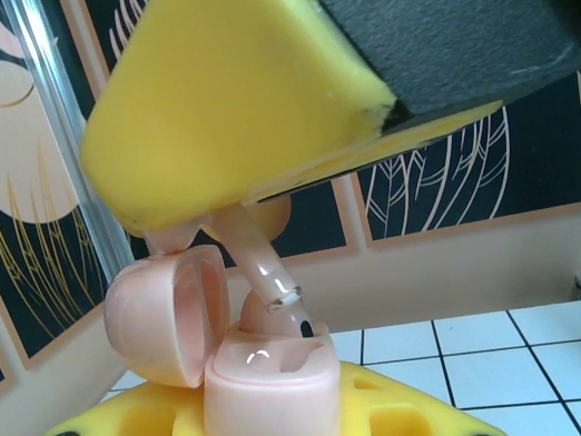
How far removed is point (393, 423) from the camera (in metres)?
0.072

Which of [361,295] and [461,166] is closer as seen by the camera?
[461,166]

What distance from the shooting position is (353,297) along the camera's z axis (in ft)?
2.416

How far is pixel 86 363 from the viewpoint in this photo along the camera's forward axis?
2.244ft

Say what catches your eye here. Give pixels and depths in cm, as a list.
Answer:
- open pink case (272,412): 5.7 cm
- pink earbud (263,261): 7.1 cm

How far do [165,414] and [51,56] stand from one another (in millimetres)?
791

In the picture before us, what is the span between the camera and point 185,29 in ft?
0.169

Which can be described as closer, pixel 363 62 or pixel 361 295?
pixel 363 62

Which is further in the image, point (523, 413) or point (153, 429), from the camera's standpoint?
point (523, 413)

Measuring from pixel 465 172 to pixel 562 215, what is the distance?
14.8 centimetres

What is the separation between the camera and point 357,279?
2.390ft

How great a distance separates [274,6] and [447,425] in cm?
6.3

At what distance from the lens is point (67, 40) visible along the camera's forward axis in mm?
705

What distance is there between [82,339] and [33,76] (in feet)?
1.435

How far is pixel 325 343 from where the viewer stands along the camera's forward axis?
75 mm

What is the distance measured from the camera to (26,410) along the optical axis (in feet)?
1.841

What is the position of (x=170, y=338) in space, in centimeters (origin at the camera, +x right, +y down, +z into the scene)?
(-1.7, 1.7, 6.1)

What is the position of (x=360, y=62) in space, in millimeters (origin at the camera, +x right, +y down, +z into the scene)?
(8, -18, 51)
